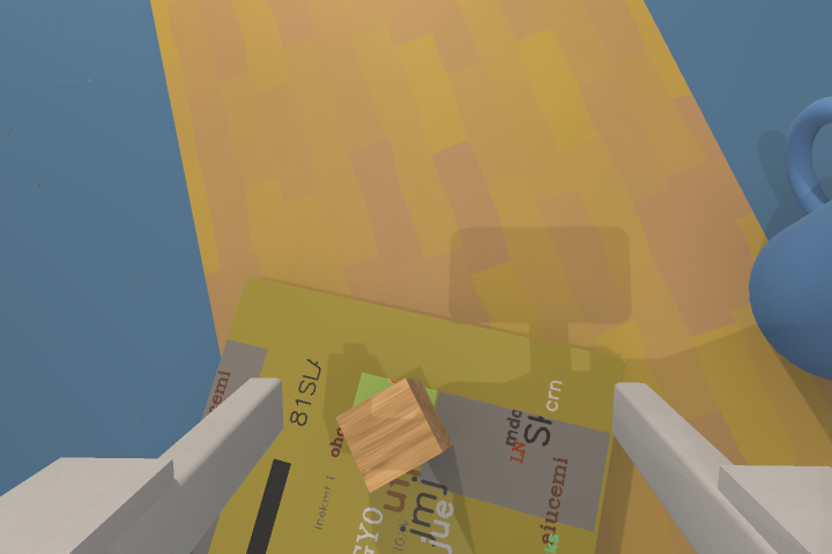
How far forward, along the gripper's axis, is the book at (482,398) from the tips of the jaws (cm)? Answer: About 7.0 cm.
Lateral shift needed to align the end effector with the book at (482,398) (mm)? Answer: 14 mm right.
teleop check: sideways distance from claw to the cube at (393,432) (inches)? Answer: 0.8 in left.
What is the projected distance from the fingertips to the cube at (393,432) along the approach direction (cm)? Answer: About 4.1 cm.
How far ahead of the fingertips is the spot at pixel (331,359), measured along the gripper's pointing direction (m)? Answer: About 0.085 m.
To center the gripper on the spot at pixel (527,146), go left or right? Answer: Right.
